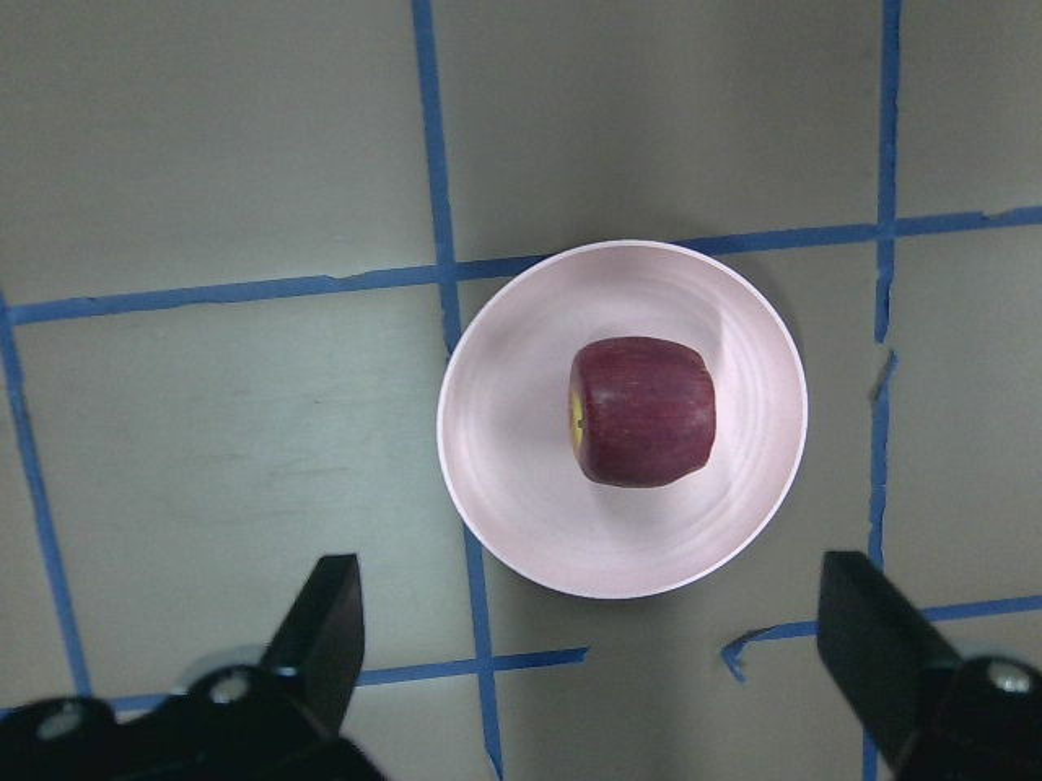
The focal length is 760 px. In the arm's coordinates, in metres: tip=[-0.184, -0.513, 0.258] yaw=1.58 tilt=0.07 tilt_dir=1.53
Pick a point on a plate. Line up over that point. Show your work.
Plate: pixel (577, 536)
Where the gripper would land: (532, 357)
Gap right in the picture ≈ 0.024 m
Gap up in the picture ≈ -0.104 m
Picture right, in the arm's axes = (cos(yaw), sin(yaw)) = (cos(1.58), sin(1.58)) = (-0.009, 1.000)
Picture up, in the arm's axes = (-sin(yaw), cos(yaw)) = (-1.000, -0.009)
Move = gap right · picture right + gap up · picture up = 0.024 · (-0.009, 1.000) + (-0.104) · (-1.000, -0.009) = (0.104, 0.025) m
Target = tip + move = (-0.184, -0.513) + (0.104, 0.025) = (-0.080, -0.488) m
Distance to move = √(0.104² + 0.025²) = 0.107 m
Lined up to begin with (within 0.02 m)? 0.107 ≥ 0.02, so no
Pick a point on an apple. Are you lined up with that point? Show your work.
Apple: pixel (642, 397)
Where the gripper would land: (532, 357)
Gap right in the picture ≈ 0.047 m
Gap up in the picture ≈ -0.006 m
Picture right, in the arm's axes = (cos(yaw), sin(yaw)) = (cos(1.58), sin(1.58)) = (-0.009, 1.000)
Picture up, in the arm's axes = (-sin(yaw), cos(yaw)) = (-1.000, -0.009)
Move = gap right · picture right + gap up · picture up = 0.047 · (-0.009, 1.000) + (-0.006) · (-1.000, -0.009) = (0.006, 0.047) m
Target = tip + move = (-0.184, -0.513) + (0.006, 0.047) = (-0.178, -0.466) m
Distance to move = √(0.006² + 0.047²) = 0.047 m
Lined up (within 0.02 m)? 0.047 ≥ 0.02, so no
